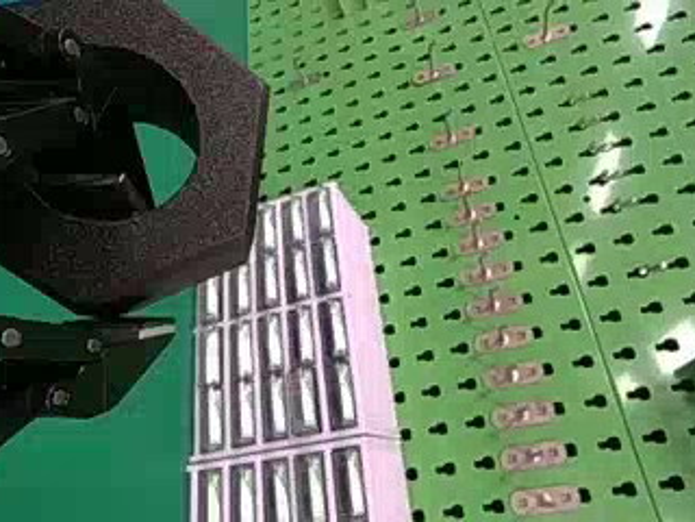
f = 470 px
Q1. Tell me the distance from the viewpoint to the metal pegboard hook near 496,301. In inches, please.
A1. 26.1 inches

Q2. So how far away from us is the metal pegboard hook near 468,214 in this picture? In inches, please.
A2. 28.6 inches

